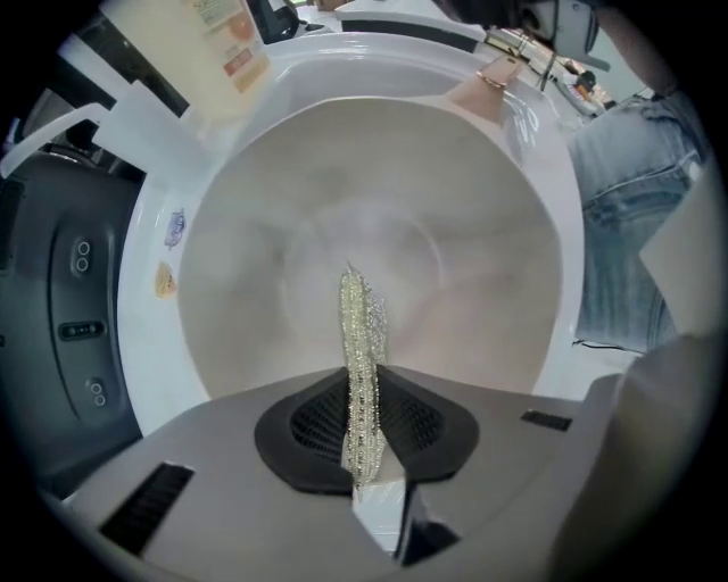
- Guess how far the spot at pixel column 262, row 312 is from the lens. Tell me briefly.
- The distance between the lens and the spot at pixel column 262, row 312 is 17.5 cm.
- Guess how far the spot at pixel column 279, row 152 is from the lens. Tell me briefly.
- The distance between the lens and the spot at pixel column 279, row 152 is 13.2 cm.
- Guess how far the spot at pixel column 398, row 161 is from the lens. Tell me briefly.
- The distance between the lens and the spot at pixel column 398, row 161 is 15.0 cm.
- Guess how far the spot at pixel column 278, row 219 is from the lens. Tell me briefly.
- The distance between the lens and the spot at pixel column 278, row 219 is 17.6 cm.
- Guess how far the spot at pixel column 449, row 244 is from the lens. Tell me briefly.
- The distance between the lens and the spot at pixel column 449, row 244 is 16.3 cm.
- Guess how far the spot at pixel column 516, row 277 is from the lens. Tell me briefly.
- The distance between the lens and the spot at pixel column 516, row 277 is 13.0 cm.
